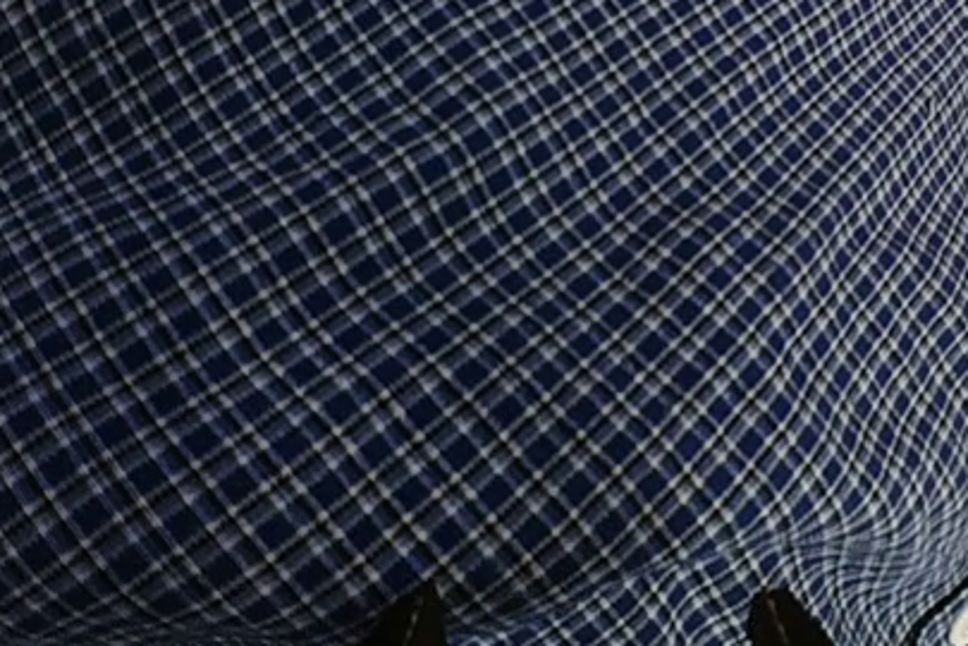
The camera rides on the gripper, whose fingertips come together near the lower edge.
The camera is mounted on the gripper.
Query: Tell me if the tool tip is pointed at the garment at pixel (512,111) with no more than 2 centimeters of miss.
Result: no
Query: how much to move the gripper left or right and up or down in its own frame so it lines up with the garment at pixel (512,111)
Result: 1.4 centimeters left, 4.6 centimeters up
